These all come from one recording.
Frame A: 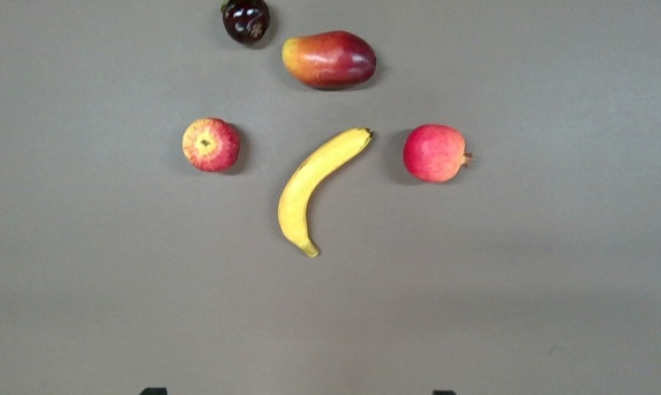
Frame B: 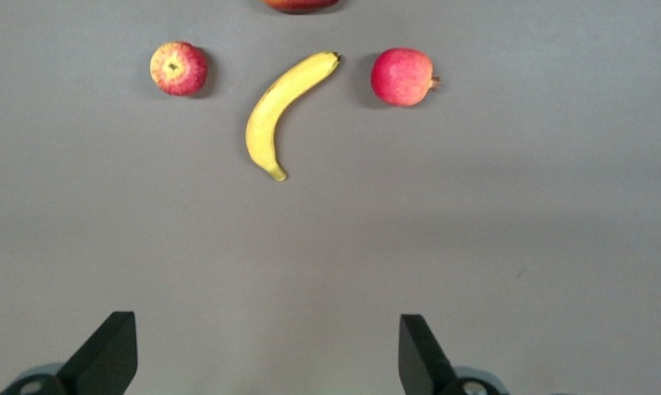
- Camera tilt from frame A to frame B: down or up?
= down
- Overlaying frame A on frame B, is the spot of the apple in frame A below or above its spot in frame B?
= below
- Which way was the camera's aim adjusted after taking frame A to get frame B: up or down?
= down
